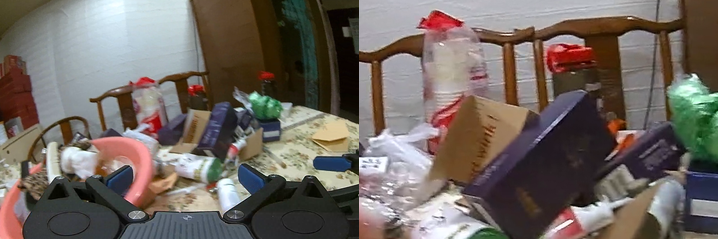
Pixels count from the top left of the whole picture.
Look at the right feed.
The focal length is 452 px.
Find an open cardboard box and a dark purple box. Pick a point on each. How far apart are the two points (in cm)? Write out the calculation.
Open cardboard box: pixel (476, 137), depth ≈ 39.8 cm
Dark purple box: pixel (541, 167), depth ≈ 35.2 cm
Gap across the image ≈ 6.3 cm
Depth gap = 39.8 - 35.2 = 4.6 cm
Straight-line distance = √(gap across the image² + depth gap²) = √(6.3² + 4.6²) = 7.8 cm
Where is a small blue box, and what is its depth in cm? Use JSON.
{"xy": [715, 200], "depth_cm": 36.3}
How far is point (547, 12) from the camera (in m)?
1.43
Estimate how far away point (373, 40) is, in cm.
148.8
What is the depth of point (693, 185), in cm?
36.9
